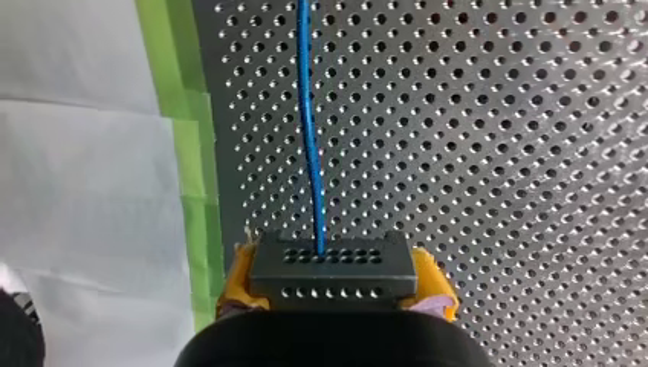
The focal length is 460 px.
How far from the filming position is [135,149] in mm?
460

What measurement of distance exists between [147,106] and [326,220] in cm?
20.0

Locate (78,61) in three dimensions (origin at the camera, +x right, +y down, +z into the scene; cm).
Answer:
(-22.9, -12.5, 42.8)

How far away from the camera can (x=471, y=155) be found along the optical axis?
15.26 inches

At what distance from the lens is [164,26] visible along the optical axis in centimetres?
39.2

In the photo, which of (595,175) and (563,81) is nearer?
(563,81)

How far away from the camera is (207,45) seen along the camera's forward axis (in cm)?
39.2

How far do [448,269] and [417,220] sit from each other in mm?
61

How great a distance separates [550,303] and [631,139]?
16.7 centimetres

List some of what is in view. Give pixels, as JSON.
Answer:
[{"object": "black connector", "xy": [332, 259]}, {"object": "blue cable", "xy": [309, 130]}]

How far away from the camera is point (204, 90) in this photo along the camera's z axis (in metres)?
0.411

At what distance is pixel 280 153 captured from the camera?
1.392 ft

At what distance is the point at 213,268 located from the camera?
0.507 m

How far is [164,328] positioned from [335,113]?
0.362m

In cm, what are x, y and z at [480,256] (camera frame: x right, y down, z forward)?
(14.4, 5.6, 42.9)

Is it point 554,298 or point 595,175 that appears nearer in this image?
point 595,175

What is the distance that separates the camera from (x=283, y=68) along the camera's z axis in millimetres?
389

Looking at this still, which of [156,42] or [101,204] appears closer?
[156,42]
